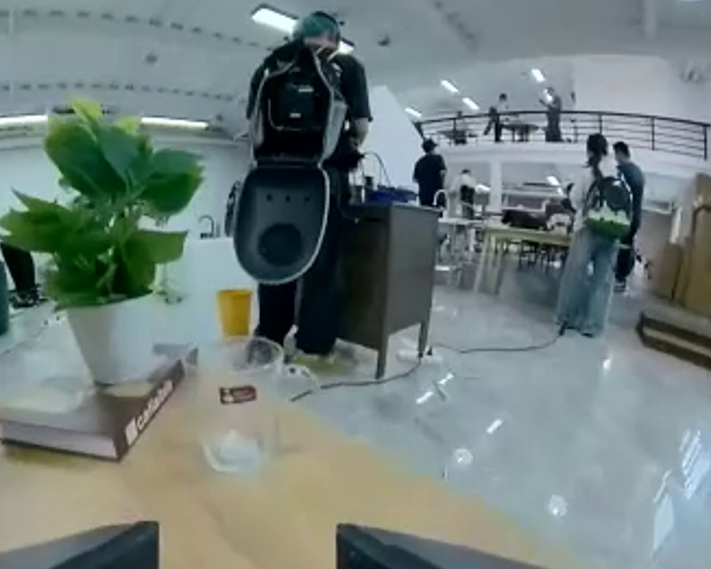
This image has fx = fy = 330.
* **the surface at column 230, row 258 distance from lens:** 3.23 m
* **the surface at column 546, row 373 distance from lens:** 1.75 m
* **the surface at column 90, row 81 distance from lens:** 3.25 m
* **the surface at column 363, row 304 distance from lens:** 1.48 m
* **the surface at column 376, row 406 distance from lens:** 1.27 m
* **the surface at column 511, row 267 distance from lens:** 3.90 m
